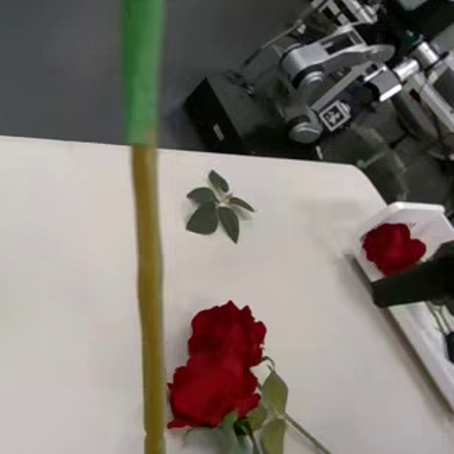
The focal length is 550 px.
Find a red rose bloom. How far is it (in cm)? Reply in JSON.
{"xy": [387, 247], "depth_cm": 88.9}
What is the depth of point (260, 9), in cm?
461.9
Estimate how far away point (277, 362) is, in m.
0.652
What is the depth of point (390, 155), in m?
3.799
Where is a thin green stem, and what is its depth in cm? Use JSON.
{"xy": [320, 447], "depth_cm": 60.5}
